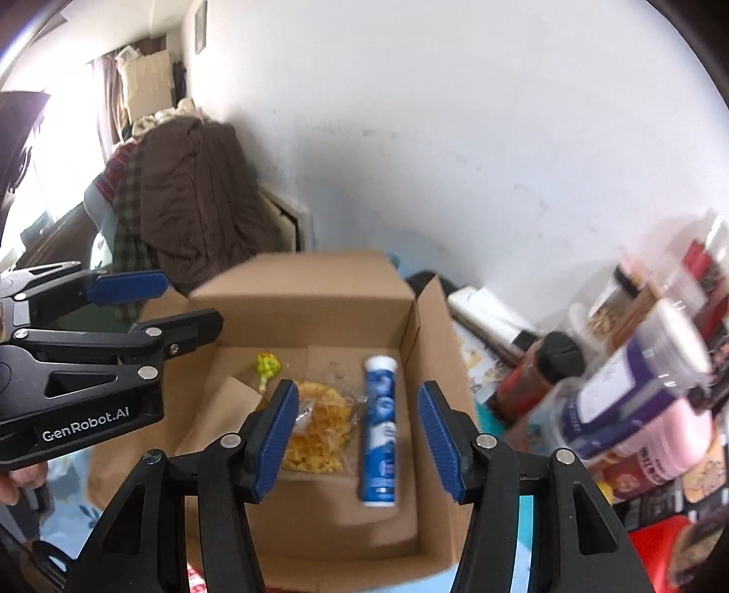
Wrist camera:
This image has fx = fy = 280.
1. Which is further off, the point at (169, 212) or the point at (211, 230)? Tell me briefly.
The point at (211, 230) sits farther back.
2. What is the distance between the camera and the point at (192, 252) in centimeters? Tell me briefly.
It's roughly 61.8 centimeters from the lens.
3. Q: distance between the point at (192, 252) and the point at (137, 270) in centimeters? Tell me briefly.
roughly 15.7 centimeters
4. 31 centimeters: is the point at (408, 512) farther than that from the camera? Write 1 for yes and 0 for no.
0
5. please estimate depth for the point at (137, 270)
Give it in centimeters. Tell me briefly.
I'd say 53.1 centimeters.
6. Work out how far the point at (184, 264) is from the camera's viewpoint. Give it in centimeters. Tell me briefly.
About 61.2 centimeters from the camera.
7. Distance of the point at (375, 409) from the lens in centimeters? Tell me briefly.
The depth is 24.6 centimeters.
